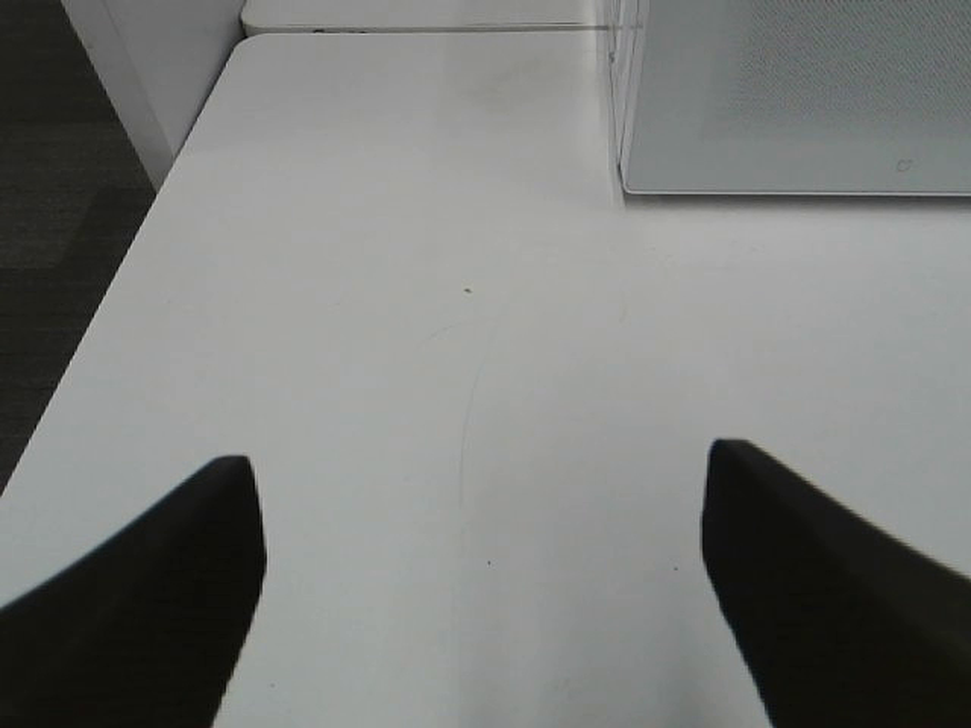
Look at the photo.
How far away along the pointing direction is the microwave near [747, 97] from the gripper fingertips? Roughly is fine.
around 0.38m

How far to the left or right of where the gripper is pointing is the microwave? Roughly is fine.
right 0.17m

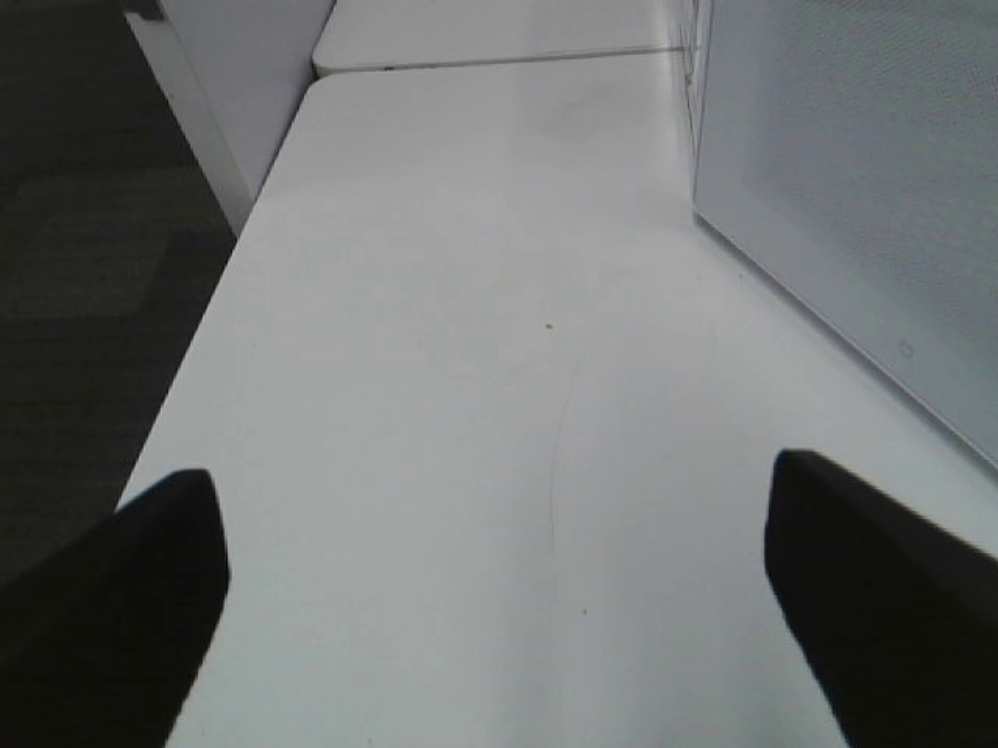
How far away along the pointing direction is the microwave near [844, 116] from the gripper fingertips? Roughly is fine.
around 0.28m

How far to the left or right of where the gripper is pointing is the microwave? Roughly is fine.
right 0.17m

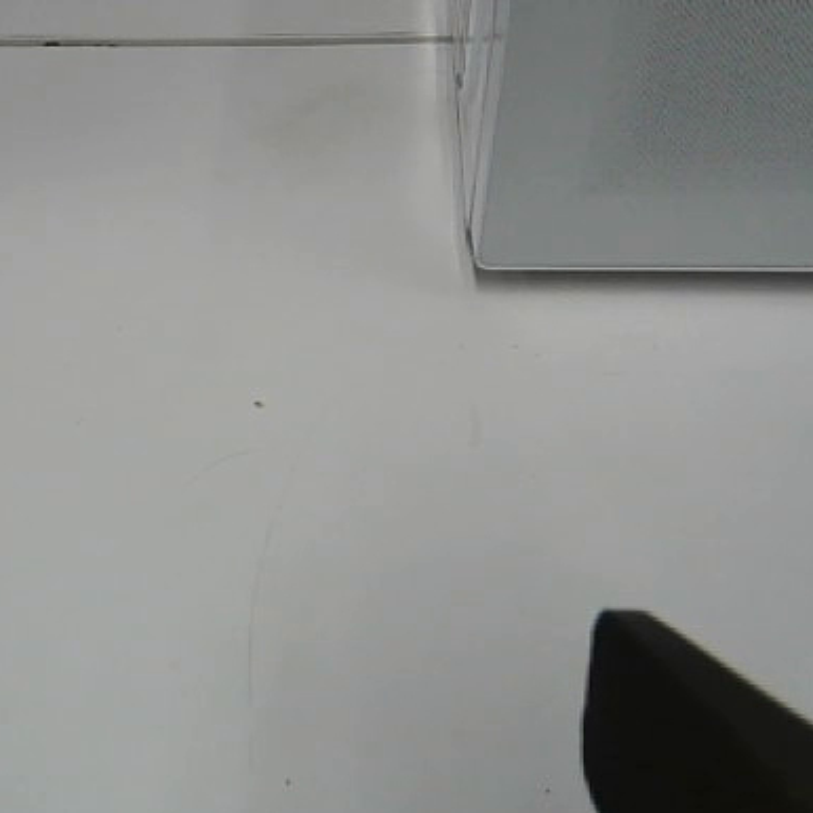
How far away along the pointing direction is the microwave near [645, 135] from the gripper fingertips? Roughly is fine.
around 0.37m

How far to the left or right of where the gripper is pointing is the microwave? Roughly is fine.
right 0.17m

